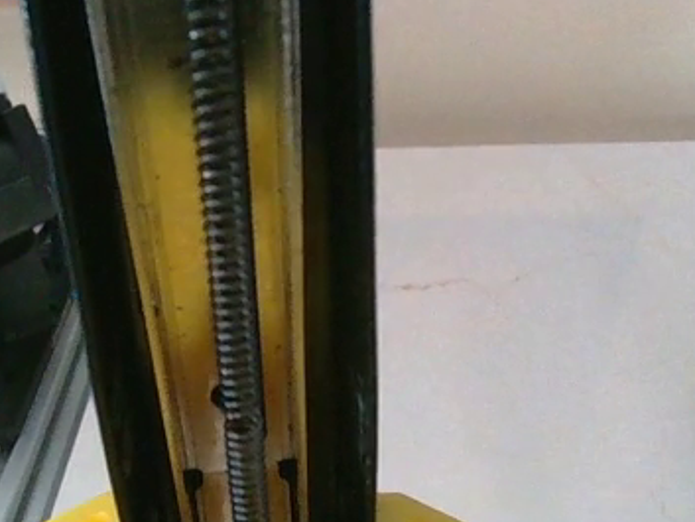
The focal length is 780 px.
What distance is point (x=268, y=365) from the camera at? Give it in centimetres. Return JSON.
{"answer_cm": 6.9}
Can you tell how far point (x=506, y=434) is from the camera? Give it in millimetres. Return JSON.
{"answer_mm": 422}
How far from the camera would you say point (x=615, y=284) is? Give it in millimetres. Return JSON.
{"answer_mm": 529}
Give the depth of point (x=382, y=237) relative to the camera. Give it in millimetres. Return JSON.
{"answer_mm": 574}
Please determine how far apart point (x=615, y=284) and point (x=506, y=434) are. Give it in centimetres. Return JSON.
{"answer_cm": 16.0}
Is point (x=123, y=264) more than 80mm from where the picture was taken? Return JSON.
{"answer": false}
